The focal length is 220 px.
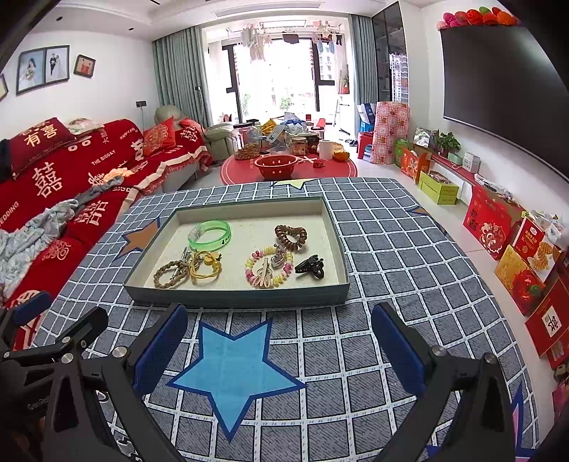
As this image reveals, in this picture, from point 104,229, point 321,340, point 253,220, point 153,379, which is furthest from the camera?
point 104,229

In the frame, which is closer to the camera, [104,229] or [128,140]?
[104,229]

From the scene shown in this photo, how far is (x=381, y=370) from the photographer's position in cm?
16.6

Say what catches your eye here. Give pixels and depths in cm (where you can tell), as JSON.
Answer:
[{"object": "green bangle", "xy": [210, 235]}, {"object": "yellow hair tie", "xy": [205, 265]}, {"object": "brown spiral hair tie", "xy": [291, 237]}, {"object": "beaded pastel bracelet", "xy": [269, 270]}, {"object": "shallow grey-green tray", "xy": [235, 297], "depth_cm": 23.0}, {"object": "braided brown bracelet", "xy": [170, 274]}]

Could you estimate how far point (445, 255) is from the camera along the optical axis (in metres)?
0.27

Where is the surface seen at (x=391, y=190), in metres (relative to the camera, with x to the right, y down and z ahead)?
(0.268, -0.125, 0.461)

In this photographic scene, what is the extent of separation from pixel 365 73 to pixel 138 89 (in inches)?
127.21

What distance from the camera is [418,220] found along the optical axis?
35.5 cm

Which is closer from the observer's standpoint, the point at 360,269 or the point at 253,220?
the point at 360,269

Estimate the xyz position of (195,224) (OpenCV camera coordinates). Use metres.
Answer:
(-0.161, -0.035, 0.404)

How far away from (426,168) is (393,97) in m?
1.17

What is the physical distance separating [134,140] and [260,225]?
221.3 centimetres

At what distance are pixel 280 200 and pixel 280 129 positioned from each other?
3.361ft

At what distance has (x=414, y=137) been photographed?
1993 millimetres

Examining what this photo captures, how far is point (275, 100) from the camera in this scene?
12.715 feet

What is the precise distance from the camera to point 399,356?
2.80 inches

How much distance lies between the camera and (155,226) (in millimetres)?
422

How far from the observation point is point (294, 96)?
3831mm
